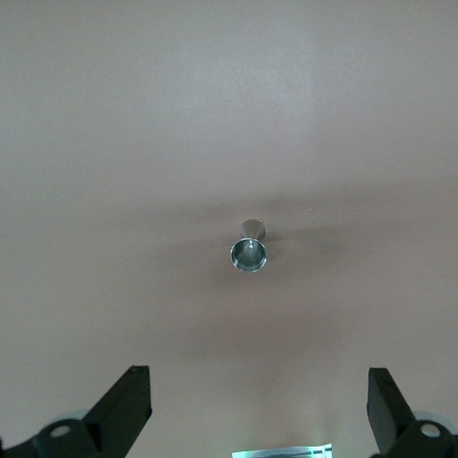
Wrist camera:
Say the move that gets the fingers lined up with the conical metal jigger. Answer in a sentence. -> Shift 1.5 inches to the left and 0.2 inches up.
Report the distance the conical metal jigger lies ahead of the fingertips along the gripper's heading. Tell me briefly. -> 13.2 inches forward.
